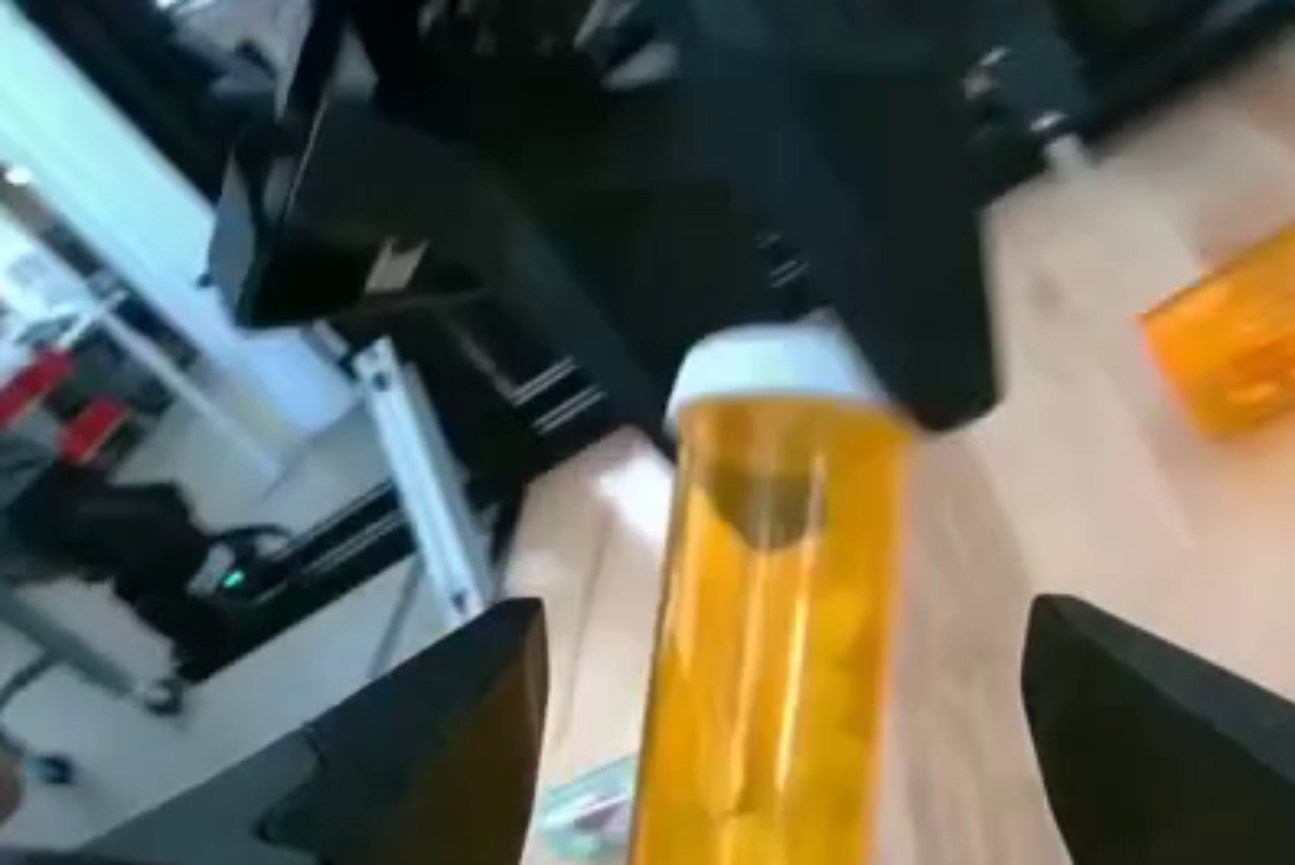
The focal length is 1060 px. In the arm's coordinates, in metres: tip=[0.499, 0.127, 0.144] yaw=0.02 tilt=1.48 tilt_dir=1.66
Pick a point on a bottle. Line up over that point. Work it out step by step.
Bottle: at (761, 732)
Spot straight below the gripper: (795, 642)
Offset right in the image ≈ -0.002 m
Offset up in the image ≈ -0.016 m
Image right, in the arm's axes = (cos(yaw), sin(yaw)) = (cos(0.02), sin(0.02)) = (1.000, 0.020)
Image up, in the arm's axes = (-sin(yaw), cos(yaw)) = (-0.020, 1.000)
Move = offset right · image right + offset up · image up = -0.002 · (1.000, 0.020) + (-0.016) · (-0.020, 1.000) = (-0.002, -0.016) m
Goal = tip + move = (0.499, 0.127) + (-0.002, -0.016) = (0.497, 0.111) m
Length of the move = √((-0.002)² + (-0.016)²) = 0.016 m
Lined up before the move (within 0.02 m)? 0.016 < 0.02, so yes
